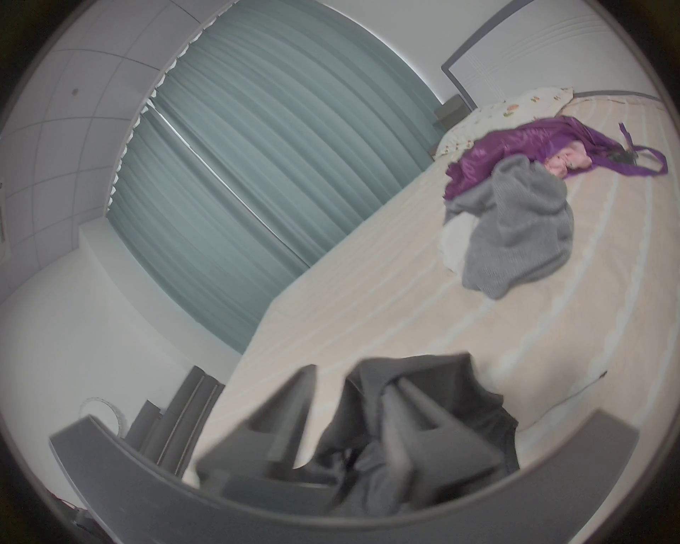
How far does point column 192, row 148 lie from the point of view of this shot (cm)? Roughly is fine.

I'd estimate 111 cm.

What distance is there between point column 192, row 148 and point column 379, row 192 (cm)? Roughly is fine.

I get 163 cm.

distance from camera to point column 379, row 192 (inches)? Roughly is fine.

It's about 51 in away.

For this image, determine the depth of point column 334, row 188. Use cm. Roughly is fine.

The depth is 129 cm.

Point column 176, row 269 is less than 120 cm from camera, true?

No

